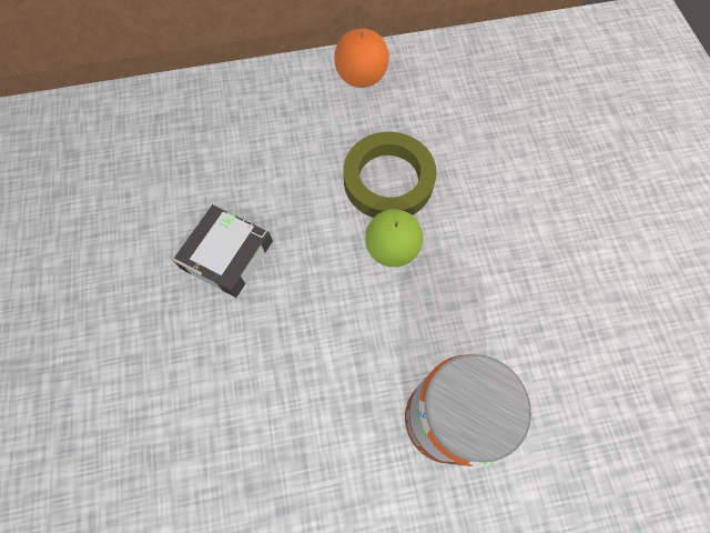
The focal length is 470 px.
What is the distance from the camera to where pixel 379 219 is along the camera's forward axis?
0.518 metres

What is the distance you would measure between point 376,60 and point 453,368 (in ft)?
1.378

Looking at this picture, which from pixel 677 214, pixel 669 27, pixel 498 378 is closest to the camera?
pixel 498 378

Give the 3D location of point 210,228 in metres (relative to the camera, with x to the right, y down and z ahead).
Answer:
(-0.168, -0.044, 0.545)

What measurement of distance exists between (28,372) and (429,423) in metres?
0.441

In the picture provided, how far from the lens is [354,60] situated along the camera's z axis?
60.0 centimetres

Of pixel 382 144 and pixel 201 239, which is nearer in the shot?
pixel 201 239

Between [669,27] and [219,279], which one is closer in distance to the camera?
[219,279]

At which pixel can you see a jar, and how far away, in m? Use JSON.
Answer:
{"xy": [468, 412], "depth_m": 0.353}

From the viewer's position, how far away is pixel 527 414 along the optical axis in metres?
0.352

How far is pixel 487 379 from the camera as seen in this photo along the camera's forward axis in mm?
362

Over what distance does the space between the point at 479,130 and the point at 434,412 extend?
41.4cm

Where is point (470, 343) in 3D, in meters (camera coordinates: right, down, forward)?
(0.129, 0.086, 0.522)

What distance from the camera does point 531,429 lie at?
489 mm

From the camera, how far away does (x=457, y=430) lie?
0.348 meters

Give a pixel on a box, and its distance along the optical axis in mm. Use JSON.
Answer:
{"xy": [223, 250], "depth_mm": 535}

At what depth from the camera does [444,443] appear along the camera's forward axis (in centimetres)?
34.6

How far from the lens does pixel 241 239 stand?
0.540 meters

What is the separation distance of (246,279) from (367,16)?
1.958ft
